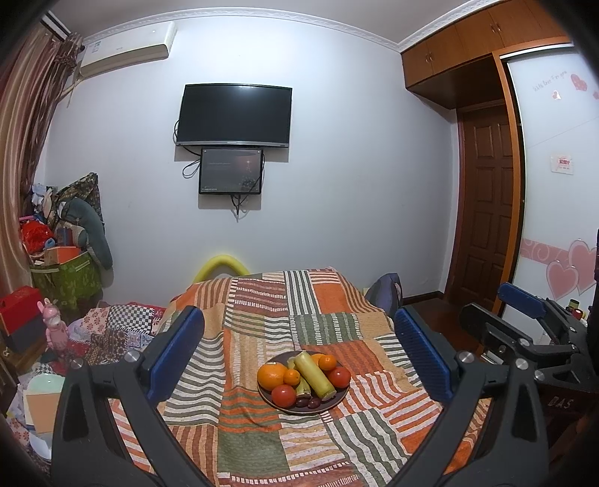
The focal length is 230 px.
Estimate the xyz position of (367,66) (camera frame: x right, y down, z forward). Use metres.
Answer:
(0.559, -1.447, 1.436)

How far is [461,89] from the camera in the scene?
1.241 meters

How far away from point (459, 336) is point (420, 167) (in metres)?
1.471

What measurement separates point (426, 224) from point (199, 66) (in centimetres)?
225.9

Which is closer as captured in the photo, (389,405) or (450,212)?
(389,405)

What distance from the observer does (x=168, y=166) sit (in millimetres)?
1239

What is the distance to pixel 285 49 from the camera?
1.256 meters

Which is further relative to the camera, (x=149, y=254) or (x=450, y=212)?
(x=450, y=212)

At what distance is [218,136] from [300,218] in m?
0.766

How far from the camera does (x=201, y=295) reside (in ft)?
2.255

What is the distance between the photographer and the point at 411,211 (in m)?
1.801

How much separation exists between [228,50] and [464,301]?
2918mm

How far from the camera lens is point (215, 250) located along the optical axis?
1.434 meters

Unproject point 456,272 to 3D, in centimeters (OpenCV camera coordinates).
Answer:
(154.8, 30.3, 188.0)

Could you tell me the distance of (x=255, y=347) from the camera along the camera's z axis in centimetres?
53.5

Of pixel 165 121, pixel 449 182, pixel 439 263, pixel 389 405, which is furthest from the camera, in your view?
pixel 439 263

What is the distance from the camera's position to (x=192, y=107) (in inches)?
44.99
